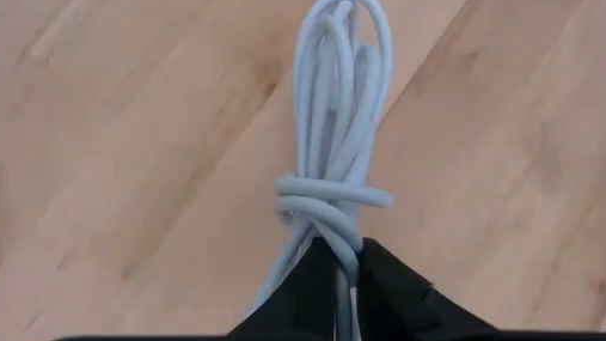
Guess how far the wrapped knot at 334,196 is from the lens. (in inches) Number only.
3.9
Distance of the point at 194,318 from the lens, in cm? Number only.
16.0
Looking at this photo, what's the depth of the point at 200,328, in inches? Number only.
6.3
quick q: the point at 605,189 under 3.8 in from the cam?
No.
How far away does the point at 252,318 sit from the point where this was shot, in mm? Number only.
62
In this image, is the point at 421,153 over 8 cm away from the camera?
Yes.
